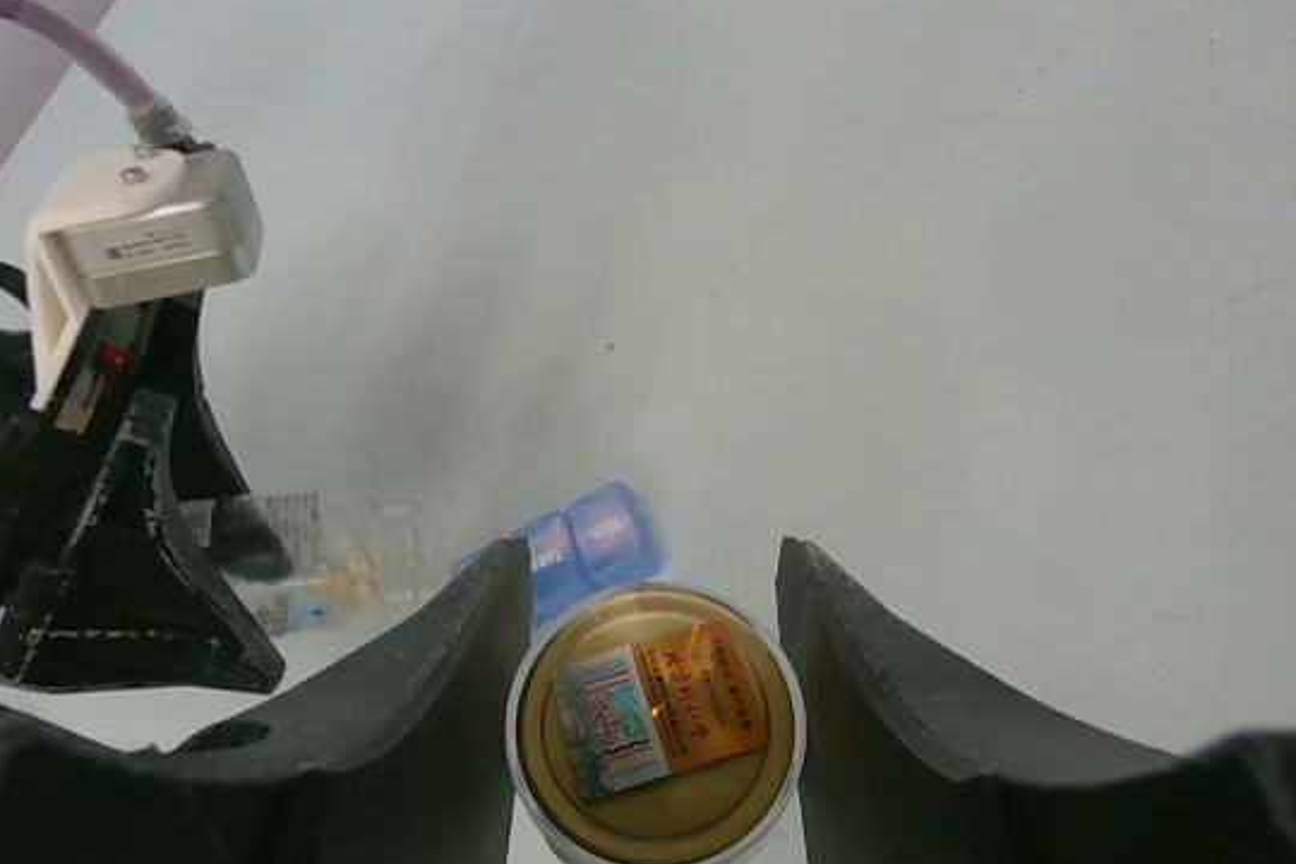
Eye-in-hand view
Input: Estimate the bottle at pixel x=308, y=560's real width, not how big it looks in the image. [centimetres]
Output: 4.4 centimetres
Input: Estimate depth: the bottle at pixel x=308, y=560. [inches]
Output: 12.1 inches
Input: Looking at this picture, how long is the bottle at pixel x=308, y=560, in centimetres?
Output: 6.4 centimetres
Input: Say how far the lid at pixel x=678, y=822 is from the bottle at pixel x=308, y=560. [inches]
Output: 9.0 inches
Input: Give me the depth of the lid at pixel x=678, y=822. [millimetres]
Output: 111 millimetres
